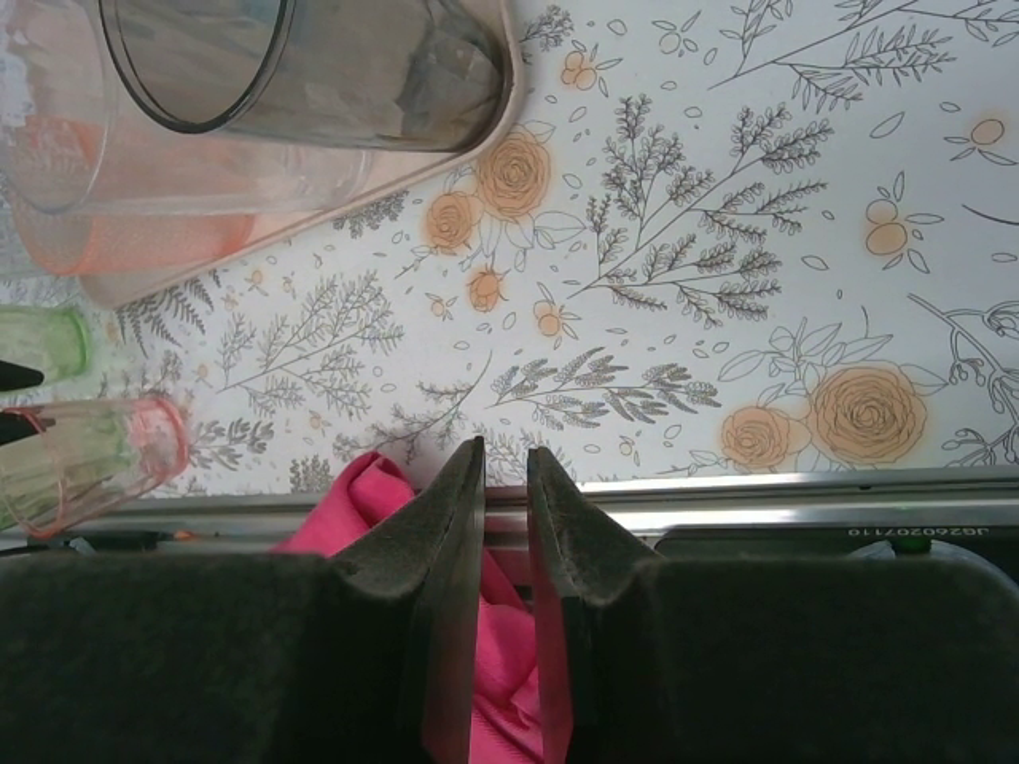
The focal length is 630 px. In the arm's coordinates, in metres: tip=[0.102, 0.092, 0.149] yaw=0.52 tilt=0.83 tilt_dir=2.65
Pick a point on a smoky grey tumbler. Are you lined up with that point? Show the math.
Smoky grey tumbler: pixel (303, 64)
Spot straight below the gripper: (674, 369)
Error right in the picture ~ -0.072 m
Error up in the picture ~ 0.100 m
Picture right, in the arm's axes = (cos(yaw), sin(yaw)) = (cos(0.52), sin(0.52)) = (0.868, 0.497)
Picture up, in the arm's axes = (-sin(yaw), cos(yaw)) = (-0.497, 0.868)
Move = error right * picture right + error up * picture up = -0.072 * (0.868, 0.497) + 0.100 * (-0.497, 0.868) = (-0.112, 0.051) m
Target = tip + move = (0.102, 0.092) + (-0.112, 0.051) = (-0.010, 0.143) m
Length of the move = sqrt((-0.112)**2 + 0.051**2) = 0.123 m
Lined up (within 0.02 m)? 0.123 >= 0.02, so no
